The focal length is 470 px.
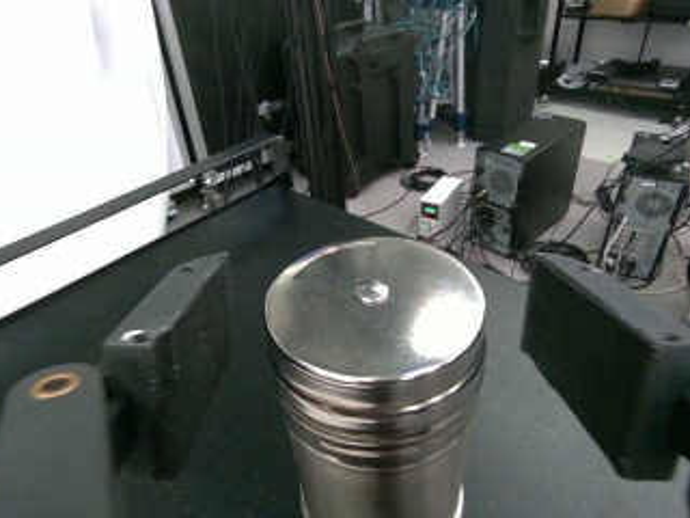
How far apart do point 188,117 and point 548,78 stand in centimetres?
206.8

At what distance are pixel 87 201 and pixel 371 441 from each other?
1.73 meters

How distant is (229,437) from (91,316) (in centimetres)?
9.9

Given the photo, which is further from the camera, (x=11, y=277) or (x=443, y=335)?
(x=11, y=277)

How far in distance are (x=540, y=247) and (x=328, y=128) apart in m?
0.84

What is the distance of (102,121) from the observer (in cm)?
149.5

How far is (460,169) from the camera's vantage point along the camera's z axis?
82.64 inches

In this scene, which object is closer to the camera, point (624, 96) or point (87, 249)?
point (87, 249)

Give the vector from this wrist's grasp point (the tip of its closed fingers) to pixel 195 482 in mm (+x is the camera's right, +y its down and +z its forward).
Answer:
(-53, 63, 31)

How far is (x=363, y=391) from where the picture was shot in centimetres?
7.3

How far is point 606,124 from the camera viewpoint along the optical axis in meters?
2.36

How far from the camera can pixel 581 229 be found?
1.68 meters

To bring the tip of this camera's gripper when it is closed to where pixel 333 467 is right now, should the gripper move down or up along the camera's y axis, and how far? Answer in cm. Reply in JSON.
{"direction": "down", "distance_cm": 2.8}

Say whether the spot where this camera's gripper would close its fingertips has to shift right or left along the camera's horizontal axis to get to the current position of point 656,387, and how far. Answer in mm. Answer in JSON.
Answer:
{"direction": "right", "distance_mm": 37}

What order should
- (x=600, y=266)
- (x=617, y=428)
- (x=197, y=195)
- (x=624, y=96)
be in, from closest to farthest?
1. (x=617, y=428)
2. (x=600, y=266)
3. (x=197, y=195)
4. (x=624, y=96)

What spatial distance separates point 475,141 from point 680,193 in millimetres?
1162

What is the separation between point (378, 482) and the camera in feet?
0.27

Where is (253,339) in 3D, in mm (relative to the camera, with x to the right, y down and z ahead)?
(-38, 33, 191)

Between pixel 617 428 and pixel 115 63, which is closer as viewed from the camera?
pixel 617 428

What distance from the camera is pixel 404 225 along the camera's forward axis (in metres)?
1.80

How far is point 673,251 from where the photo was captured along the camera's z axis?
5.126 ft

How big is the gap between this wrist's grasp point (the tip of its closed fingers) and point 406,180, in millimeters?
1991

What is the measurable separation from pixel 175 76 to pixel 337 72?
586 mm

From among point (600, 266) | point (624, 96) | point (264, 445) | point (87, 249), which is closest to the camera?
point (264, 445)

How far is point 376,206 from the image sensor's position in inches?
75.97

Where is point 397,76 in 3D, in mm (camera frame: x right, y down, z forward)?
(211, -731, 1877)

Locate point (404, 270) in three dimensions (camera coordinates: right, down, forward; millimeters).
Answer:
(11, 2, 91)
